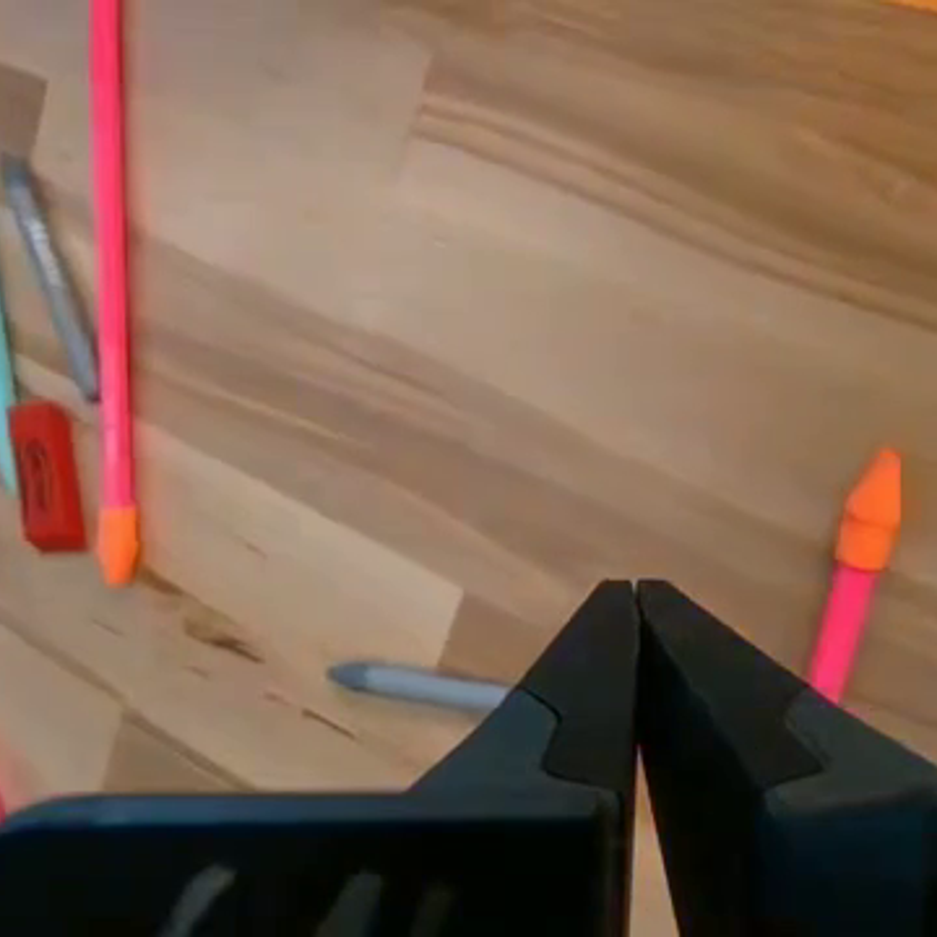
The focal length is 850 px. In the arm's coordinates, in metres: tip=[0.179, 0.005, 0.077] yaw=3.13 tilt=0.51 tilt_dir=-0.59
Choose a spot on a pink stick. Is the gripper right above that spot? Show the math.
Pink stick: pixel (855, 584)
Going straight down, the gripper lands at: (779, 519)
Offset right in the image ≈ 0.017 m
Offset up in the image ≈ -0.013 m
Image right, in the arm's axes = (cos(yaw), sin(yaw)) = (cos(3.13), sin(3.13)) = (-1.000, 0.012)
Image up, in the arm's axes = (-sin(yaw), cos(yaw)) = (-0.012, -1.000)
Move = offset right * image right + offset up * image up = 0.017 * (-1.000, 0.012) + (-0.013) * (-0.012, -1.000) = (-0.017, 0.013) m
Target = tip + move = (0.179, 0.005) + (-0.017, 0.013) = (0.162, 0.018) m
Length of the move = sqrt((-0.017)^2 + 0.013^2) = 0.021 m
Lined up (within 0.02 m)? 0.021 >= 0.02, so no
